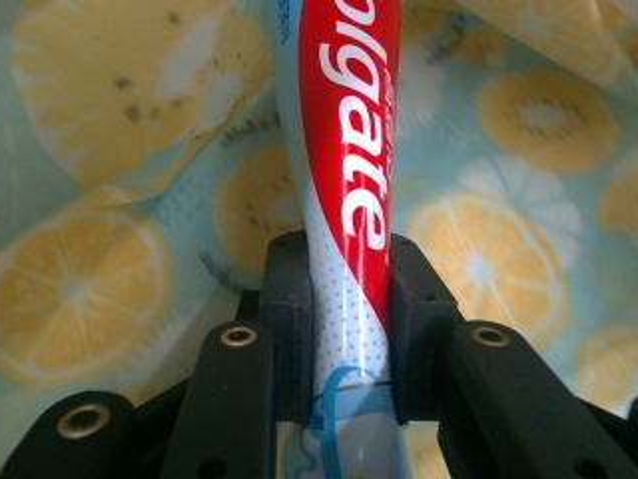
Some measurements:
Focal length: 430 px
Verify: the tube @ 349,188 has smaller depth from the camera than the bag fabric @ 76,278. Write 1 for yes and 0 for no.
1
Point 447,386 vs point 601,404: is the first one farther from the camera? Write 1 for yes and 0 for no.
0
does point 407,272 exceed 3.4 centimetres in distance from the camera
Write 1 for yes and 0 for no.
1
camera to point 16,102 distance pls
About 13.5 centimetres.
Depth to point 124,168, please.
About 13.0 centimetres.
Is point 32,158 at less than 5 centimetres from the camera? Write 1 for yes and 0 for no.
0
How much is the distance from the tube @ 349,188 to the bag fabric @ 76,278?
About 8.6 centimetres.
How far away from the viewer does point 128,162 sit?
About 13.1 centimetres.
